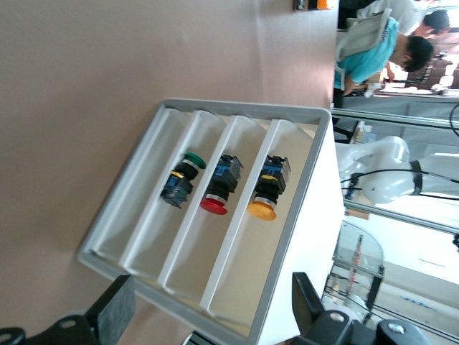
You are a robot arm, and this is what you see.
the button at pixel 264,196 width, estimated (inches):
1.4
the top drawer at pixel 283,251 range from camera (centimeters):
28.1
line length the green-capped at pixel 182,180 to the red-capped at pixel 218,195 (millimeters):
63
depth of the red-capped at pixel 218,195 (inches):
14.1
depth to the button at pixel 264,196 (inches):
13.2
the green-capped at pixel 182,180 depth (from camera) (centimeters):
39.0
